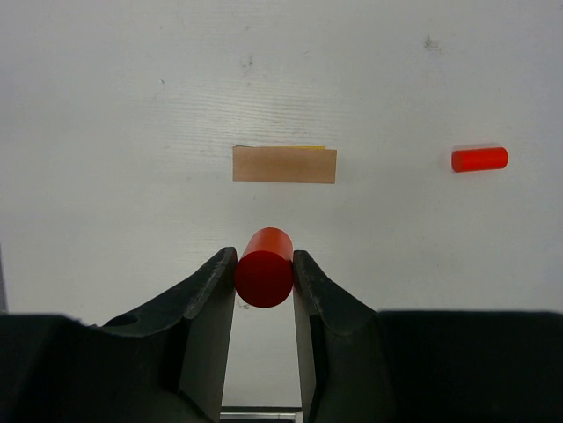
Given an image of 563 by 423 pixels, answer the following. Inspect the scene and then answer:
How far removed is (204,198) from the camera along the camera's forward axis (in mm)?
388

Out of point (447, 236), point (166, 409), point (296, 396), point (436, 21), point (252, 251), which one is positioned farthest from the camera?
point (296, 396)

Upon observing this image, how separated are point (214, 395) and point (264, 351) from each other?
34.7cm

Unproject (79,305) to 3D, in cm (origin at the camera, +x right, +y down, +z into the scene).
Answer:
(-23.9, 10.6, 41.0)

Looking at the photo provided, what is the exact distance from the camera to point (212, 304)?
95 mm

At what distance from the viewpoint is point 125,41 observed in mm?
357

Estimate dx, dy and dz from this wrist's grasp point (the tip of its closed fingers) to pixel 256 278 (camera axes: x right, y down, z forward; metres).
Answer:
(-0.003, 0.007, -0.013)

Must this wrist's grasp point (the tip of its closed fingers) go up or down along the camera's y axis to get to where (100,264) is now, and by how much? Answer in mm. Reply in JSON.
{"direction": "down", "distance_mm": 39}

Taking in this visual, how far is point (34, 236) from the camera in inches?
15.50

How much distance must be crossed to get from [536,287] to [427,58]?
0.987ft

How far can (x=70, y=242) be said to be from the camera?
396 millimetres

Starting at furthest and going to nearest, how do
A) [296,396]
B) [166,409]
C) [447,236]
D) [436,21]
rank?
[296,396], [447,236], [436,21], [166,409]

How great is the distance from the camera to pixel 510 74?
0.368 m

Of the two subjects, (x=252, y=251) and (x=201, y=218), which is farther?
(x=201, y=218)

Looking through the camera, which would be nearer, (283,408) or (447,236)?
(447,236)

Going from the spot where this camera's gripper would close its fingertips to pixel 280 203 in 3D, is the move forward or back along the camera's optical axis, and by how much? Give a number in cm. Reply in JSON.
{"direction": "forward", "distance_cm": 24.1}

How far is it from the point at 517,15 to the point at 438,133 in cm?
14.2

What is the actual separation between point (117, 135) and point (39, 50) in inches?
4.53

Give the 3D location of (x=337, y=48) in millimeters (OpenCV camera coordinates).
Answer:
(63, -177, 361)

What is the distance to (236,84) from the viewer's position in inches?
14.40

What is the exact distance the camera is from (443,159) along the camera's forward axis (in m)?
0.383

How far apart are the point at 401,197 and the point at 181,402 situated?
364 mm

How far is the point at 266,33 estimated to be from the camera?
1.171 ft

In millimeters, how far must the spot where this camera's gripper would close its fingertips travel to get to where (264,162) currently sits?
112

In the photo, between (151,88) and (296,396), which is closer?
(151,88)

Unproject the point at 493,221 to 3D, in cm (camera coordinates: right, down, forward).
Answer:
(25.1, 0.5, 39.7)

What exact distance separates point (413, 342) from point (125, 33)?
1.374ft
